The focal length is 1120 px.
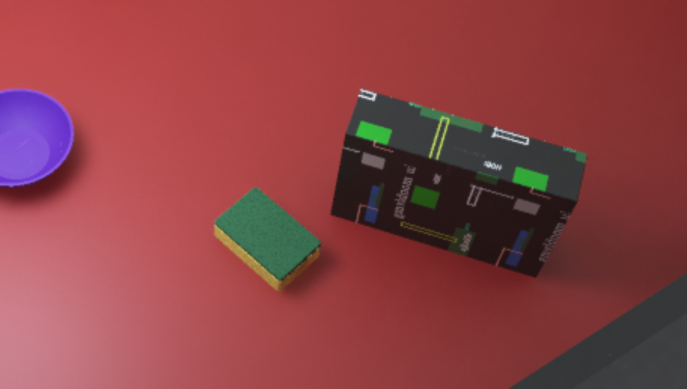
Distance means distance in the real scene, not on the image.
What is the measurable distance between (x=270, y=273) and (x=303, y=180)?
0.461 ft

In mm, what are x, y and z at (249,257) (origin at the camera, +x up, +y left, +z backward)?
(-66, 99, -1173)

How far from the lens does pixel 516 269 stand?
121.8 cm

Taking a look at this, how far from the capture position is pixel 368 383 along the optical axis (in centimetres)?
113.6

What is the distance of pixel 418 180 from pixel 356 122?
8.7cm

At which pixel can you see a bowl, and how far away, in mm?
(14,137), 1241 mm

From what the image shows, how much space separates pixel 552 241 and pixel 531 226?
0.030 meters

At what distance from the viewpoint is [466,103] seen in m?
1.337

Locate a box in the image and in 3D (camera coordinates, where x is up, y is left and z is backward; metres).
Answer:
(455, 183), at (0.011, -0.110, -1.119)

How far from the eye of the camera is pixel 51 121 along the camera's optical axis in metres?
1.241

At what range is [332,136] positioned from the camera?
50.86 inches

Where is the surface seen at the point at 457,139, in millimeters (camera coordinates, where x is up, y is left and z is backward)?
(54, -111, -1112)

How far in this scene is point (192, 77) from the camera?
1316 mm

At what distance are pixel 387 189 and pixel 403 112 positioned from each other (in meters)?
0.087

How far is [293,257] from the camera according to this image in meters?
1.168

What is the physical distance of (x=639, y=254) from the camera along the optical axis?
1252mm

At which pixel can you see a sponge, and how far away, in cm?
[267, 238], 117.7 cm
